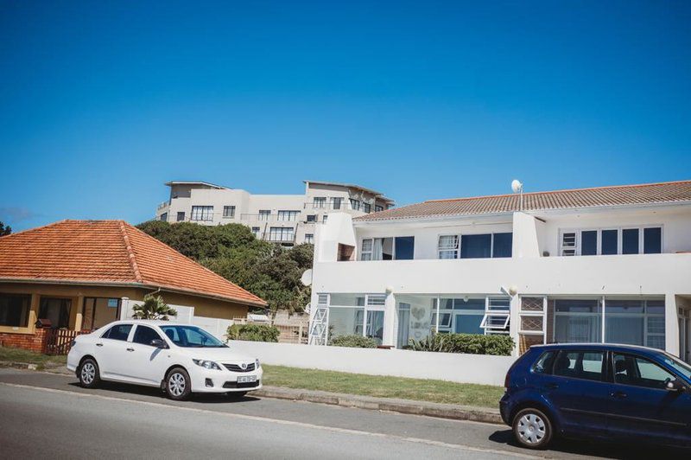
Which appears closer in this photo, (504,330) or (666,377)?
(666,377)

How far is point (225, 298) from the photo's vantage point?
99.5 ft

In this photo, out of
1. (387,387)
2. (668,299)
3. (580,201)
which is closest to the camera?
(387,387)

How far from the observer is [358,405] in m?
15.3

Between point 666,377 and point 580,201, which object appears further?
point 580,201

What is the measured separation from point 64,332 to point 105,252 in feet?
16.4

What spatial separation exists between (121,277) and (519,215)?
14722mm

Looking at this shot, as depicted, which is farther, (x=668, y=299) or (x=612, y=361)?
(x=668, y=299)

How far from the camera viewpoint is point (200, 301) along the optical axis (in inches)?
1164

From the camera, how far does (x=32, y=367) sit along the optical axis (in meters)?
19.9

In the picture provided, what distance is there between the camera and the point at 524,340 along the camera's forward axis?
2386cm

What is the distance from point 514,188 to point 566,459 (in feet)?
65.1

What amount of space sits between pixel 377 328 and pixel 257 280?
37.9 meters

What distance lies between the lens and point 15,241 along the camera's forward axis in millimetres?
31531

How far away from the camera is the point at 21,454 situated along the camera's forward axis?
27.2ft

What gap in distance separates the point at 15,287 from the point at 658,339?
77.9ft

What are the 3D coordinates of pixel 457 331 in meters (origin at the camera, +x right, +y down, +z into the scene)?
(4.19, 3.81, 26.05)

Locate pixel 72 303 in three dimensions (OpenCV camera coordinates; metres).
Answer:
(-10.76, 2.91, 27.34)

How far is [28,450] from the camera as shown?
850 centimetres

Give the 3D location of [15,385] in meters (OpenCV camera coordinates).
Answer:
(-7.36, 3.46, 15.52)

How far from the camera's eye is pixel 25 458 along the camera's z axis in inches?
319

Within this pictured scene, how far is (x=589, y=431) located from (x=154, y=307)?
16.3 m

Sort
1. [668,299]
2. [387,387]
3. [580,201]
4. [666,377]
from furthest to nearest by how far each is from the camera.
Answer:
[580,201] > [668,299] > [387,387] > [666,377]
